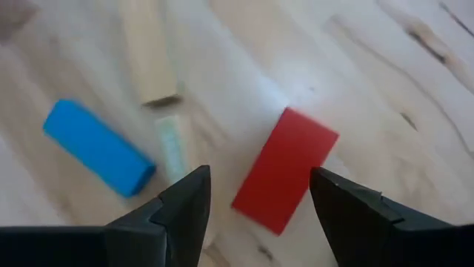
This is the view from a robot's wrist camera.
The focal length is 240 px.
- For a person standing opposite the camera and facing it, which side of the red block at [285, 170] is the blue block at [98, 157] on from their point of view, left or right?
= right
- If the red block at [285, 170] is nudged a bit to the right in the camera view, does the horizontal gap between it and the blue block at [98, 157] shrink?
= no
